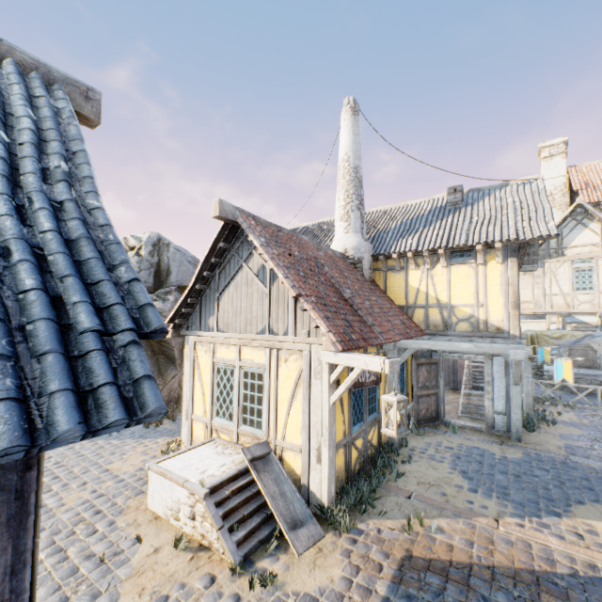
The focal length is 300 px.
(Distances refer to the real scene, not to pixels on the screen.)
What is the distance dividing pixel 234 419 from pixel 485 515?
5073mm

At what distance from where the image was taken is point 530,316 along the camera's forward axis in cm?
1889

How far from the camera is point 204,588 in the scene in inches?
152

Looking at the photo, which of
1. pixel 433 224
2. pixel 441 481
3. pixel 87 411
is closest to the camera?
pixel 87 411

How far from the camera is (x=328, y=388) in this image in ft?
17.5

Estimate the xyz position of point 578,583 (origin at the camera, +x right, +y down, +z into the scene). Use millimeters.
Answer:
(3705, 3767, 4012)

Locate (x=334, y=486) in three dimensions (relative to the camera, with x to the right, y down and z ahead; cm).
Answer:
(59, 329, 532)

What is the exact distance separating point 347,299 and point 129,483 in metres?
6.20

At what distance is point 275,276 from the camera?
6258 mm

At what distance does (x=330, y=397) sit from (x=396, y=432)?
135cm

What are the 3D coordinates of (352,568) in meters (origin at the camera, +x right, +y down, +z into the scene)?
(0.72, 3.74, 4.21)

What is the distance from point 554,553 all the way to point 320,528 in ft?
11.5

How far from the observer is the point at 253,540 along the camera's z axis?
454 centimetres

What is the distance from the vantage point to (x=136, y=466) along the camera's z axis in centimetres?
701

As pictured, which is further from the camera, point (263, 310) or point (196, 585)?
point (263, 310)

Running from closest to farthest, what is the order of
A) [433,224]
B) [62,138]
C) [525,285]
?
[62,138], [433,224], [525,285]

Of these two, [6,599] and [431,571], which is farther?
[431,571]

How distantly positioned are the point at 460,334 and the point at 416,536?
262 inches

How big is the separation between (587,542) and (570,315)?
15899 millimetres

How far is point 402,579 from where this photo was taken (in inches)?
159

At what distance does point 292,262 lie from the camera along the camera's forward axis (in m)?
6.61

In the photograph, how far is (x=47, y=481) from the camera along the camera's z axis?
6.32 m

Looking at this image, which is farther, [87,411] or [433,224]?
[433,224]
